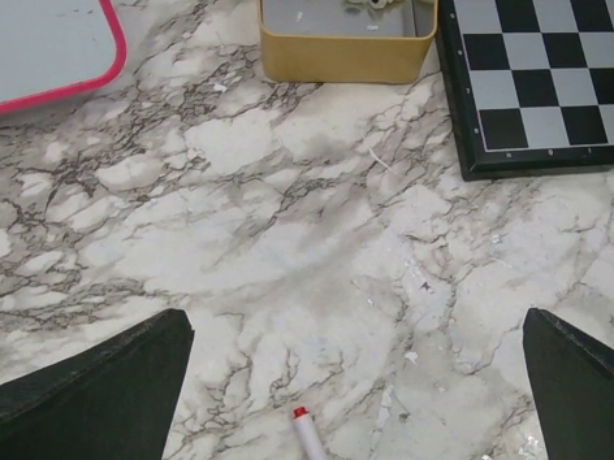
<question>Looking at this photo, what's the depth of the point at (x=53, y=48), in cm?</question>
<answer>34.8 centimetres.</answer>
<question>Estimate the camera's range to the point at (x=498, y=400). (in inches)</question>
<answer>13.4 inches.</answer>
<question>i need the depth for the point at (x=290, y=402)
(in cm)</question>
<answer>33.8 centimetres.</answer>
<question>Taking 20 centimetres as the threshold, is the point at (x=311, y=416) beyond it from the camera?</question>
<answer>Yes.</answer>
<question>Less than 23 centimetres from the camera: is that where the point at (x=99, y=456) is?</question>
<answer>Yes.</answer>
